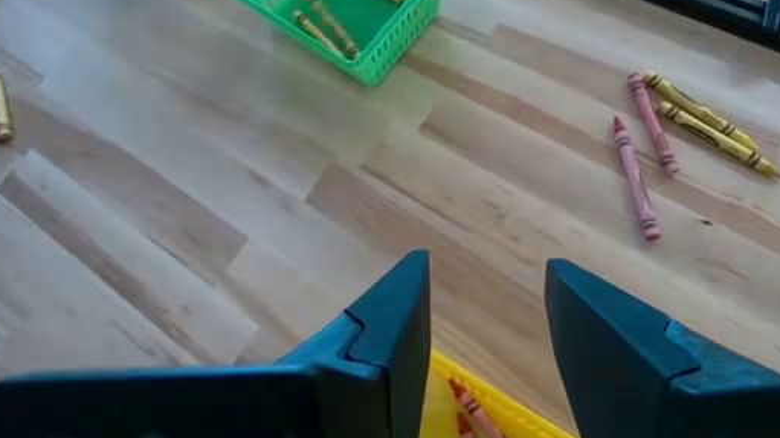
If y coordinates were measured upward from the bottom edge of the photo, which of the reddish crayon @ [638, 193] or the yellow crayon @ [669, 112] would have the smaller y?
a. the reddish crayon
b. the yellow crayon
a
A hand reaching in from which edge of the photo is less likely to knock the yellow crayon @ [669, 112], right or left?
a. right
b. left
b
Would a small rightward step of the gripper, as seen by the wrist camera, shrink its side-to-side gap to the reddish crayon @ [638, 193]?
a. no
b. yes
b
